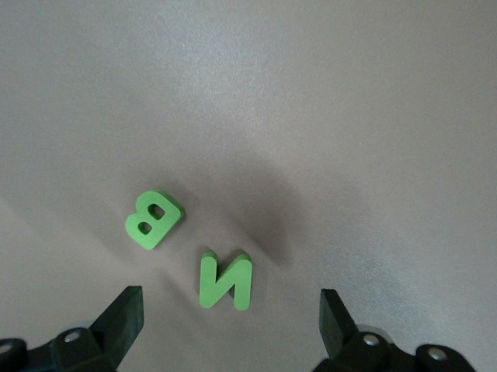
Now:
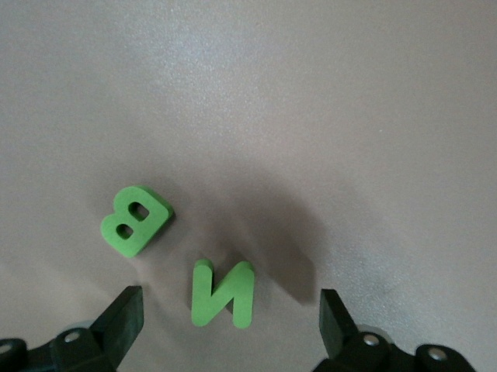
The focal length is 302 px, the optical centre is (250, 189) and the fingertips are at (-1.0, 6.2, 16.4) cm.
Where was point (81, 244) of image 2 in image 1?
[109, 238]
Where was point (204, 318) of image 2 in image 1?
[210, 301]
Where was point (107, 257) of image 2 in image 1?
[130, 249]
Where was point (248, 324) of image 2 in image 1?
[247, 307]
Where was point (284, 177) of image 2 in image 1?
[284, 177]
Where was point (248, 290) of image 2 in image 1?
[246, 279]
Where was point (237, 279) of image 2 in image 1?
[237, 269]
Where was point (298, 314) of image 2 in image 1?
[293, 299]
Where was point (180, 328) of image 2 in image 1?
[190, 309]
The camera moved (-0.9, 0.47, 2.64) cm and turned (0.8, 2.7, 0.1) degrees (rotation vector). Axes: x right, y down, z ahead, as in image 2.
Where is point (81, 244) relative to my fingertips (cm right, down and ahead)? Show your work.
In image 1: (109, 238)
Lens distortion: small
Corrected for the turn = (109, 238) rotated by (-0.8, -2.7, -0.1) degrees = (91, 244)
Parallax in x = 91 - 81 = 10 px
Pixels from centre = 91 - 250 = -159 px
Depth = (focal length * move right - pixels from centre * move ahead) / parallax = (302 * (-0.9) - (-159) * 2.64) / 10 = (-271.8 - (-419.76)) / 10 = 147.96 / 10 = 14.8 cm
Right of the camera = (x - centre x) * depth / focal length = (81 - 250) * 14.8 / 302 = -8.3 cm
Down from the camera = (y - centre y) * depth / focal length = (244 - 189) * 14.8 / 302 = 2.7 cm
Offset = (right, down, depth) - fingertips = (-8.3, 2.7, 14.8) - (-1.0, 6.2, 16.4) = (-7.3, -3.5, -1.6) cm
Between the fingers? no
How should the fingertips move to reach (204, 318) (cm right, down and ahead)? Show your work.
In image 1: (210, 301)
Lens distortion: small
Corrected for the turn = (210, 301) rotated by (-0.8, -2.7, -0.1) degrees = (195, 307)
Parallax in y = 307 - 318 = -11 px
Pixels from centre = 307 - 189 = 118 px
Depth = (focal length * move down - pixels from centre * move ahead) / parallax = (302 * 0.47 - 118 * 2.64) / (-11) = (141.94 - 311.52) / (-11) = -169.58 / (-11) = 15.4 cm
Right of the camera = (x - centre x) * depth / focal length = (204 - 250) * 15.4 / 302 = -2.3 cm
Down from the camera = (y - centre y) * depth / focal length = (318 - 189) * 15.4 / 302 = 6.6 cm
Offset = (right, down, depth) - fingertips = (-2.3, 6.6, 15.4) - (-1.0, 6.2, 16.4) = (-1.3, 0.4, -1.0) cm
Between the fingers? yes
